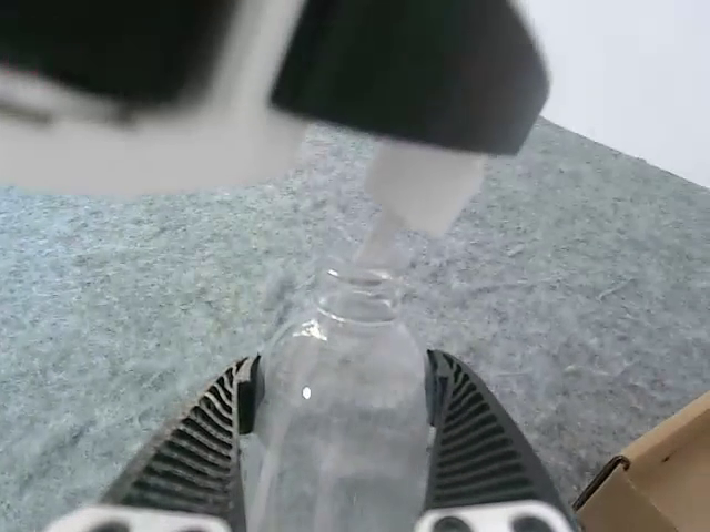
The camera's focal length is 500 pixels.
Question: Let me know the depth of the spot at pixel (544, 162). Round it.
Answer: 15 in

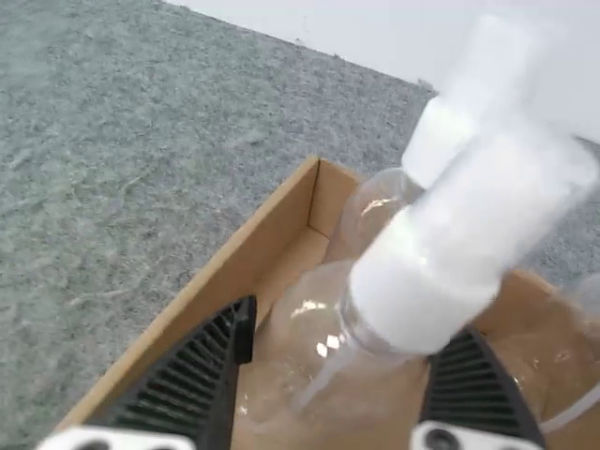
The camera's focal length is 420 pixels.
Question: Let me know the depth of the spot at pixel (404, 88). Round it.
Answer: 17 in

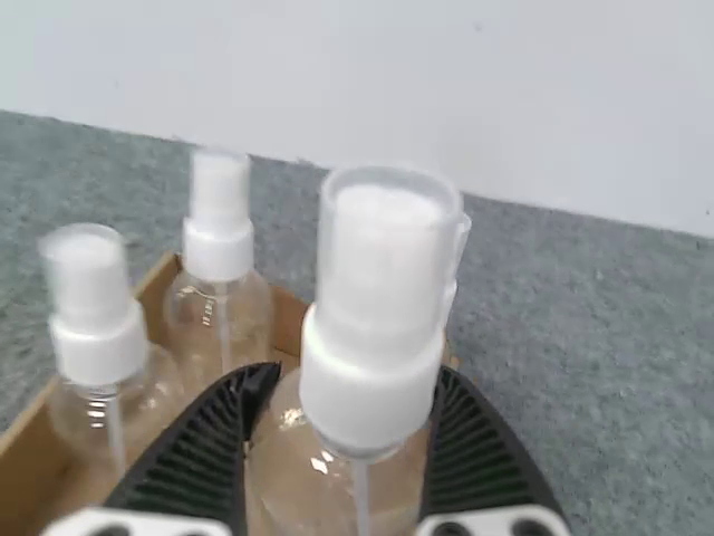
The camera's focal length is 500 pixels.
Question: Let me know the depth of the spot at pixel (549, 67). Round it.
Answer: 16 in

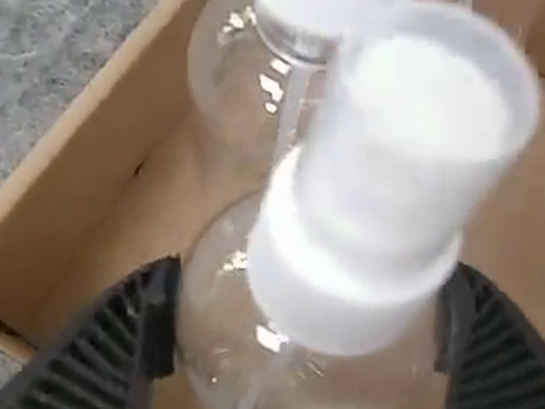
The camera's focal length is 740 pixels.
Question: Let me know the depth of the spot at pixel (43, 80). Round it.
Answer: 9 in

